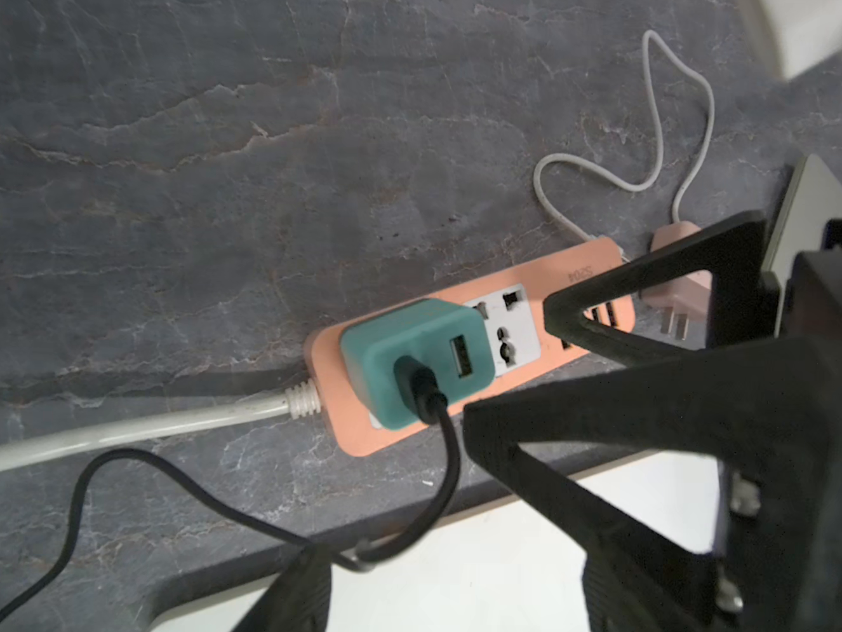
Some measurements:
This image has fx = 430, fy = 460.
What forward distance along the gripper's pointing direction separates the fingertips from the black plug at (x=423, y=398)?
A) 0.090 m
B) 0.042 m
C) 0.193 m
B)
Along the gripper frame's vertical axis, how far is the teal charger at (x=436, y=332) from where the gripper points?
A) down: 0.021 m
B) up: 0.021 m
B)
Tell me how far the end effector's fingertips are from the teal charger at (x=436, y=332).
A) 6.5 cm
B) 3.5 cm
A)
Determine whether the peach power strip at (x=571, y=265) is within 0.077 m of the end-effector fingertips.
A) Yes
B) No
B)
